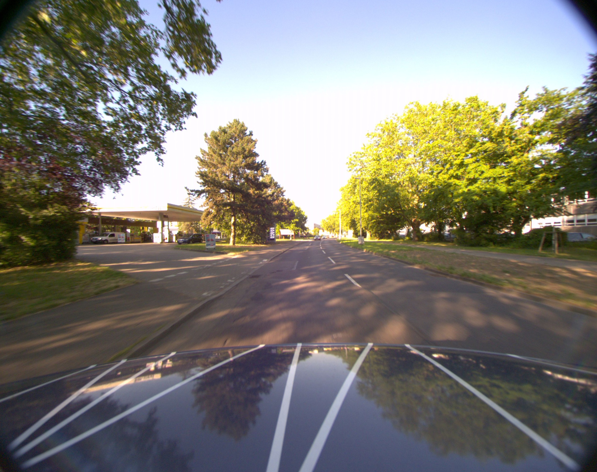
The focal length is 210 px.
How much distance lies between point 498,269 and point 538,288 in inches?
176

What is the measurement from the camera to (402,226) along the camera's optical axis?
47.8 m

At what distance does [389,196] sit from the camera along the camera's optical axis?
25.5 meters

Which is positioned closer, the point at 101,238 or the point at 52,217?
the point at 52,217

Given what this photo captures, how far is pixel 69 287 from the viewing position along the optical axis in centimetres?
645

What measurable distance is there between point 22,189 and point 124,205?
2335 centimetres

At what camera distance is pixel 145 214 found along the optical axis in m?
35.0

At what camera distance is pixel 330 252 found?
2175cm

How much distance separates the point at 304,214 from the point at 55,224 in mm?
69122

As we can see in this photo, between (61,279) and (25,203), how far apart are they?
5.09 metres

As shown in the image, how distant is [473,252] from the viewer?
66.5 ft

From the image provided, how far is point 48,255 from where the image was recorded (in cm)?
997

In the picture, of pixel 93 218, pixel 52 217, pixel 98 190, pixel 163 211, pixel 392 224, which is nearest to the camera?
pixel 52 217

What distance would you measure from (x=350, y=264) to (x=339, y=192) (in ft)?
191

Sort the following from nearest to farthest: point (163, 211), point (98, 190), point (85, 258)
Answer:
point (98, 190)
point (85, 258)
point (163, 211)

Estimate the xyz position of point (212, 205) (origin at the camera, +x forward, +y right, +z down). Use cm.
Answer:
(2463, -1020, -390)

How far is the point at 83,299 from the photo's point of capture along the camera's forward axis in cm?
536

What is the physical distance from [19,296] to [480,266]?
1832cm

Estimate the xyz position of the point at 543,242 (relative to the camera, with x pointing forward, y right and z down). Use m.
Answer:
(13.90, 16.20, 0.25)

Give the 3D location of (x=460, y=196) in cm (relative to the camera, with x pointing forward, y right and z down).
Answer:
(2013, 1547, -407)

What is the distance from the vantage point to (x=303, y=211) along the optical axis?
221ft

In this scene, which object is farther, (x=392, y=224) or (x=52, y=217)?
(x=392, y=224)

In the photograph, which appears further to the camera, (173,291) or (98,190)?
(98,190)
